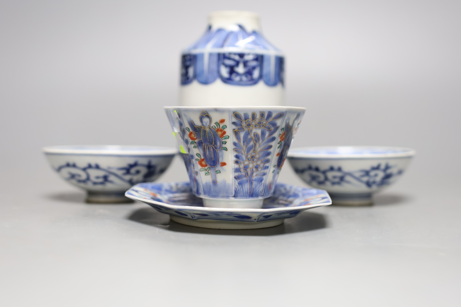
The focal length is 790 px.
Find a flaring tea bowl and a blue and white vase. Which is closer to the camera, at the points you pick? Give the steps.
Flaring tea bowl: at (234, 150), depth ~ 48.3 cm
Blue and white vase: at (232, 65), depth ~ 61.4 cm
Compare the depths: 48.3 < 61.4
Answer: flaring tea bowl
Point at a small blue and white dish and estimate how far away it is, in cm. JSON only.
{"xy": [227, 217], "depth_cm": 47.3}
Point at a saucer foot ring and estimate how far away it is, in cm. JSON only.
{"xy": [226, 223], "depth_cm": 48.9}
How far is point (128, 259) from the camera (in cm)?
43.5
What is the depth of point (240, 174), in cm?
49.1
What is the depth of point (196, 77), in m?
0.625
